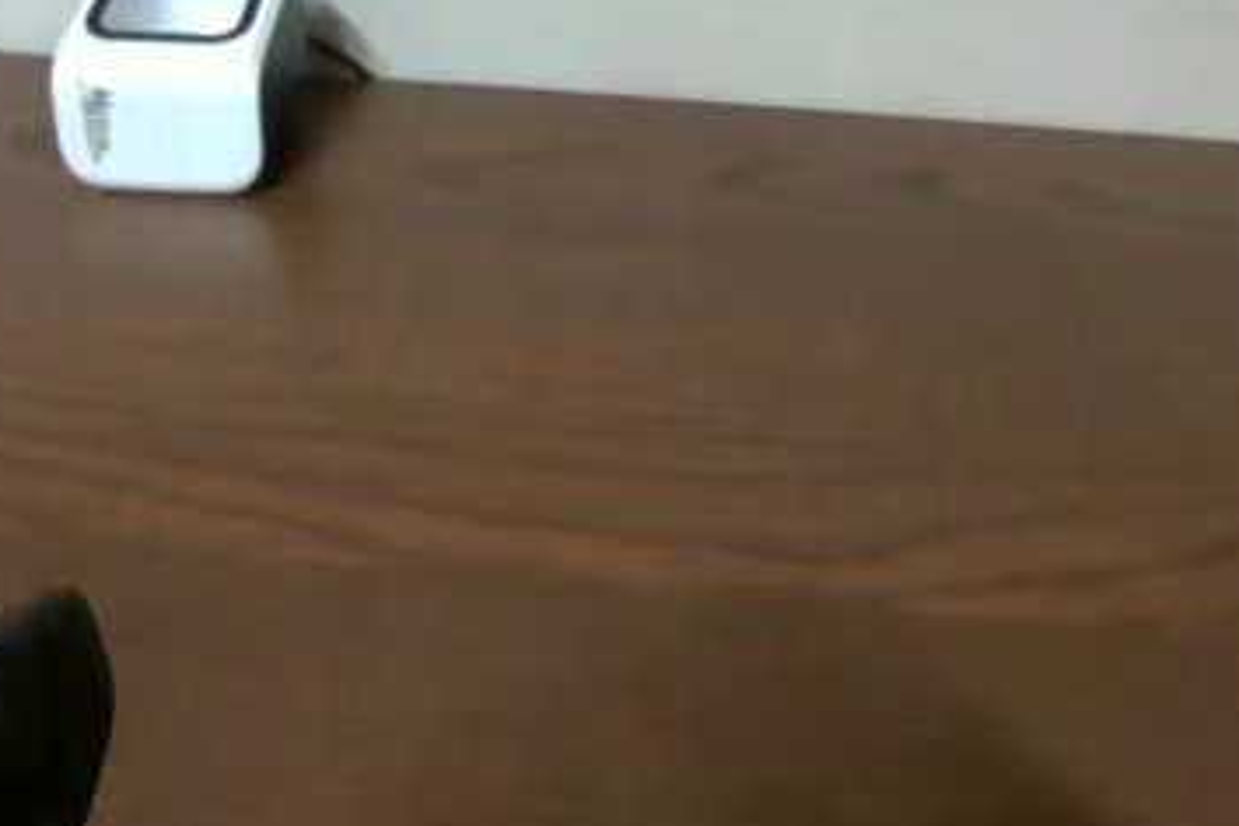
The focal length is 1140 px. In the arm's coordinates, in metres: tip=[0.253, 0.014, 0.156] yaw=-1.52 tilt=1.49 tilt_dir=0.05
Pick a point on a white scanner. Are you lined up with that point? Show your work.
White scanner: pixel (183, 61)
Spot straight below the gripper: below the picture
Error right in the picture ≈ -0.199 m
Error up in the picture ≈ 0.381 m
Picture right, in the arm's axes = (cos(yaw), sin(yaw)) = (cos(-1.52), sin(-1.52)) = (0.051, -0.999)
Picture up, in the arm's axes = (-sin(yaw), cos(yaw)) = (0.999, 0.051)
Move = error right × picture right + error up × picture up = -0.199 × (0.051, -0.999) + 0.381 × (0.999, 0.051) = (0.370, 0.218) m
Goal = tip + move = (0.253, 0.014) + (0.370, 0.218) = (0.623, 0.232) m
Distance to move = √(0.370² + 0.218²) = 0.429 m
Lined up (within 0.02 m)? 0.429 ≥ 0.02, so no
